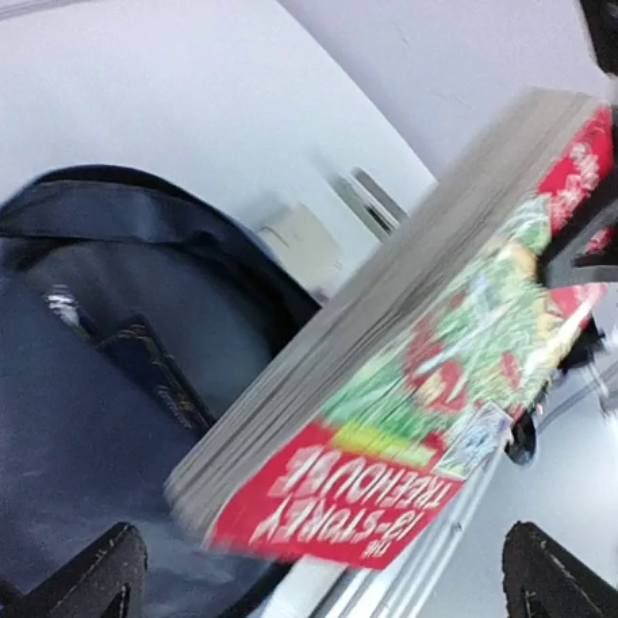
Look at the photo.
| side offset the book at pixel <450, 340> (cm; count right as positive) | 4.0 |
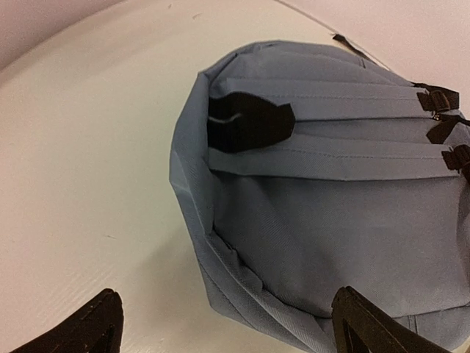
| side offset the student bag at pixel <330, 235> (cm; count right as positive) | 8.0 |
